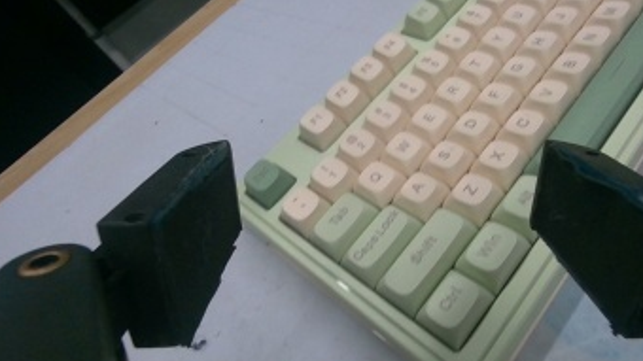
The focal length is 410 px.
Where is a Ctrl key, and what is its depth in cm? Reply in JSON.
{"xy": [458, 303], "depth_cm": 13.5}
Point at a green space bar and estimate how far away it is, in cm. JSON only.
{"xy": [587, 125], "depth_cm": 15.8}
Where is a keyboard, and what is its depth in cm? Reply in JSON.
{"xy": [530, 55], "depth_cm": 19.0}
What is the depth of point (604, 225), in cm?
8.1
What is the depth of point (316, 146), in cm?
19.8
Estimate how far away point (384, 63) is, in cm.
21.2
